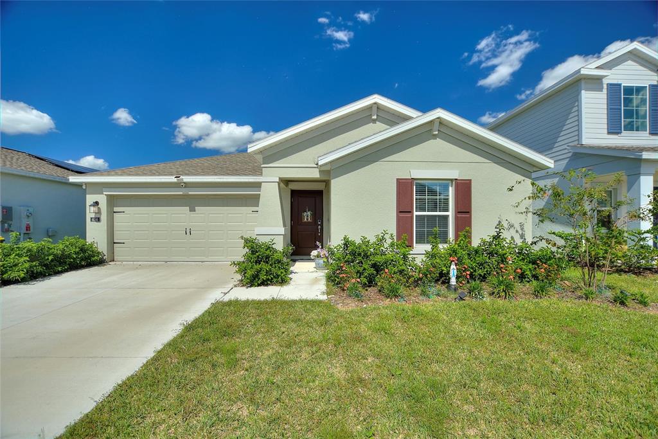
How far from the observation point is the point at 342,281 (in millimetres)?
5816

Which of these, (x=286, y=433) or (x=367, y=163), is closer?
(x=286, y=433)

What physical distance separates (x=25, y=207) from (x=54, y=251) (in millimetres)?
3664

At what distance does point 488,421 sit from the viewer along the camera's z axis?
2.24 metres

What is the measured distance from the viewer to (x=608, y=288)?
217 inches

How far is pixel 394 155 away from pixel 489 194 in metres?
2.57

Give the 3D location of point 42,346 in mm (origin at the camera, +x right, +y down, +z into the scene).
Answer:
(-3673, 1624, 3561)

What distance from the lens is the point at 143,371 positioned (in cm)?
291

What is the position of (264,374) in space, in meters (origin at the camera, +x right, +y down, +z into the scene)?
(-0.66, 1.59, 2.84)

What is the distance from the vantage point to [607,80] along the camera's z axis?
29.9ft

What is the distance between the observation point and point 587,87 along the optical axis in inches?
357

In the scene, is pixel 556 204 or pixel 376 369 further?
pixel 556 204

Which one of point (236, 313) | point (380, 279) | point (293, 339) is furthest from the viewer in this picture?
point (380, 279)

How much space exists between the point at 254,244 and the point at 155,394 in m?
4.04

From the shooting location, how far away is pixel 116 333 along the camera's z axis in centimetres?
389

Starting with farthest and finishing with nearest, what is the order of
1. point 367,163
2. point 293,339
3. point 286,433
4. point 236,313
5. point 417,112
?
point 417,112, point 367,163, point 236,313, point 293,339, point 286,433

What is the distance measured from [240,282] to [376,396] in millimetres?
4769

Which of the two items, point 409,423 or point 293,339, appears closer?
point 409,423

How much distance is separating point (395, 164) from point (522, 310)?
3964 mm

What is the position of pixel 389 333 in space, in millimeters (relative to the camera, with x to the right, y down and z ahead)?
(810, 1534, 3742)

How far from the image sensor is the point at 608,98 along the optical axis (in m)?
9.06

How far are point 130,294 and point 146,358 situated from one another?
3214 mm

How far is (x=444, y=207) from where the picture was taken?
6.87m
